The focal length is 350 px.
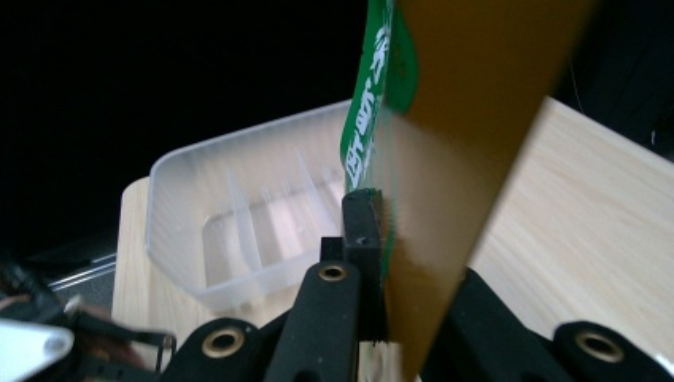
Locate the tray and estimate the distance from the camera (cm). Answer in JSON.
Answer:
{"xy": [239, 215], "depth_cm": 37.7}

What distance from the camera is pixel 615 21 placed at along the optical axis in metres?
1.141

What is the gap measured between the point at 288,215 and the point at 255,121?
0.681 meters

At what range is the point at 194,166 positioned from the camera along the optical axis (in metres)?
0.352

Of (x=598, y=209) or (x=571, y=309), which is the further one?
(x=598, y=209)

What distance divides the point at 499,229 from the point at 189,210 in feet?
1.058

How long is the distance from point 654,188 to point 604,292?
6.17 inches

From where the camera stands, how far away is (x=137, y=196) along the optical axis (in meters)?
0.441

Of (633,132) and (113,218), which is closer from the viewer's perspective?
(113,218)

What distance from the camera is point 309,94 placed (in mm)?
1019

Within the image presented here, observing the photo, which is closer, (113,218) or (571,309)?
(571,309)

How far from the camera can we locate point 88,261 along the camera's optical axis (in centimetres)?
114.3

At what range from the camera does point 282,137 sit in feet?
1.220

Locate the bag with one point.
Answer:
(445,175)

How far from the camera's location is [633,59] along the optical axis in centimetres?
112.8

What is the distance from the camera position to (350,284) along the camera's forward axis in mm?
67

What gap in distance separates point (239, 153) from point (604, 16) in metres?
1.402

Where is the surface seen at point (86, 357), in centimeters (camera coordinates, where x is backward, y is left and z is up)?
(-19.0, 13.8, -9.2)

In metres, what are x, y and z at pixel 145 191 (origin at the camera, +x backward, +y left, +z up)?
(-0.446, 0.248, -0.001)
